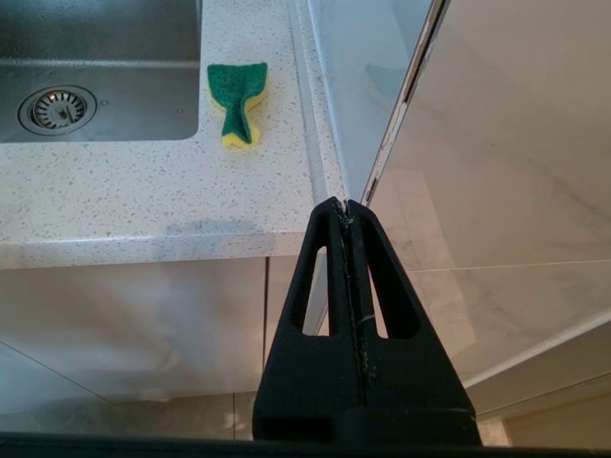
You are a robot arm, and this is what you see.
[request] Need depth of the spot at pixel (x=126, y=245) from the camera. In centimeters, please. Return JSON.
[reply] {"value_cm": 31.1}
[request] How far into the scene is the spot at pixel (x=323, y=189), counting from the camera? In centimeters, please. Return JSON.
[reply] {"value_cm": 31.3}
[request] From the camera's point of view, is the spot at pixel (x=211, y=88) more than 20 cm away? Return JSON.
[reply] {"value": true}
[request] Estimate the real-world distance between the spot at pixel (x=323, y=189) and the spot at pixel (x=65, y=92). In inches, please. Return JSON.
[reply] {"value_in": 22.0}
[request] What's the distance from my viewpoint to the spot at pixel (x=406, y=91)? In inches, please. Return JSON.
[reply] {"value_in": 7.4}
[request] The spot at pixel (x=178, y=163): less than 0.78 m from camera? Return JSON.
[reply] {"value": true}
